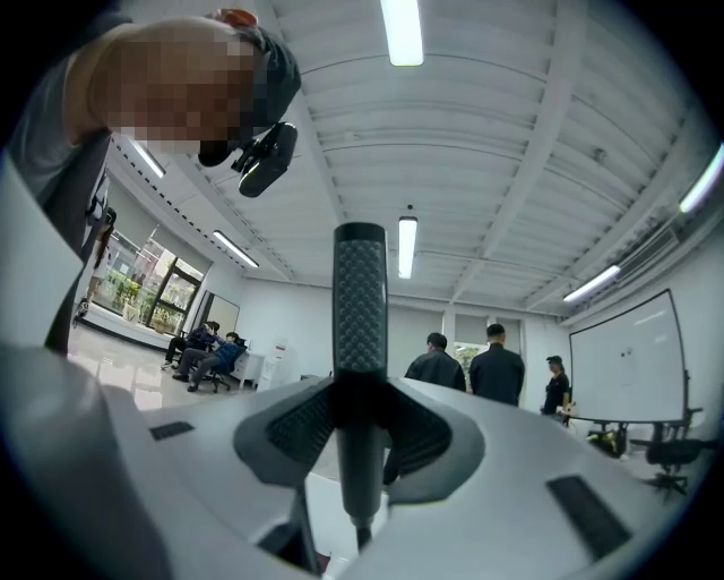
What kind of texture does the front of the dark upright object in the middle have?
A raised, bumpy grid pattern
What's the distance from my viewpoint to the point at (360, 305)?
That's 8 cm.
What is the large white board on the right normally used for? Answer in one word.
Writing
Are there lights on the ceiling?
Yes, several
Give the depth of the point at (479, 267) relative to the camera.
I'd estimate 210 cm.
